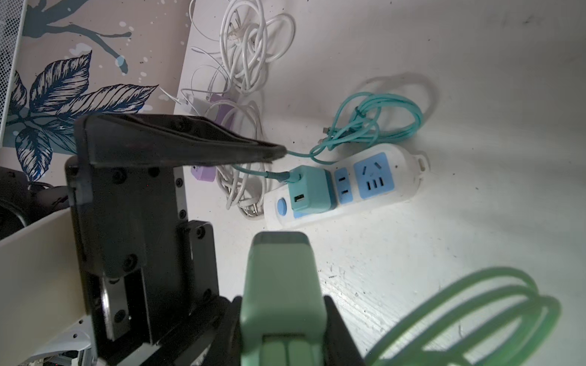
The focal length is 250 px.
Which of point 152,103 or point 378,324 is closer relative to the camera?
point 378,324

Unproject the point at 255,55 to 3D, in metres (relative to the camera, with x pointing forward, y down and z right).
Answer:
(0.404, -0.200, -0.062)

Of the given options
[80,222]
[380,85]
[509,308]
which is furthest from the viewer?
[380,85]

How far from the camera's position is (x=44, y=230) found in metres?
0.114

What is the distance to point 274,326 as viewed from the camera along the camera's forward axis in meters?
0.075

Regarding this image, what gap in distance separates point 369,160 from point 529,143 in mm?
114

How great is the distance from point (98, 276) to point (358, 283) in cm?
23.1

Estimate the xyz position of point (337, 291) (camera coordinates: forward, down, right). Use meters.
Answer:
(0.291, 0.113, 0.049)

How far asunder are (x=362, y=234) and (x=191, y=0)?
71.5 centimetres

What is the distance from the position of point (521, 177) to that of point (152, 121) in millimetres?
247

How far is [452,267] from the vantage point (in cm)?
21.8

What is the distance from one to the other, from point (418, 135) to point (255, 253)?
8.26 inches

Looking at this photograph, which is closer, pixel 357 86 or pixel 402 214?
pixel 402 214

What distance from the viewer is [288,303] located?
77mm

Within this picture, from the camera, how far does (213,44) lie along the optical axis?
55.8 centimetres

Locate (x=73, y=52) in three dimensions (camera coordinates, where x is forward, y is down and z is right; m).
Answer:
(0.563, -0.296, -0.530)

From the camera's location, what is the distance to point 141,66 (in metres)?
0.662

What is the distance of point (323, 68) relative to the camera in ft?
1.069

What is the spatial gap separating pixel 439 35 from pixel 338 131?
0.125m

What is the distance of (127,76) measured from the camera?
649 millimetres

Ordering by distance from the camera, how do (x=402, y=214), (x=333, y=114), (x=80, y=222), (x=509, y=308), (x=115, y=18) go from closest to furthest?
(x=80, y=222) → (x=509, y=308) → (x=402, y=214) → (x=333, y=114) → (x=115, y=18)

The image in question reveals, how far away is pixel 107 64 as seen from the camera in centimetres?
61.3
